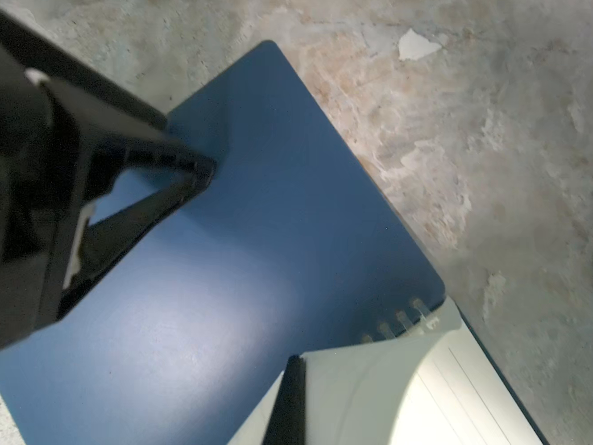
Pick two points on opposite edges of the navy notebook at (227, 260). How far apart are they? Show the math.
Actual size ~ 21.1 cm
Edges: (11, 413), (360, 166)
Size in pixels = sqrt((360 - 11)**2 + (413 - 166)**2) = 428 px
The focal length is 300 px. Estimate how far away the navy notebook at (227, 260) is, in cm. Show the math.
Distance from the camera = focal length * actual size / size in pixels = 300 * 21.1 / 428 = 14.8 cm
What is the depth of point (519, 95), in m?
0.153
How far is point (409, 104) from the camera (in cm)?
15.4
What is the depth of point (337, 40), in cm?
15.7
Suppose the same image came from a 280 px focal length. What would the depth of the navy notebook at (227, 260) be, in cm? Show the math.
Distance from the camera = focal length * actual size / size in pixels = 280 * 21.1 / 428 = 13.8 cm
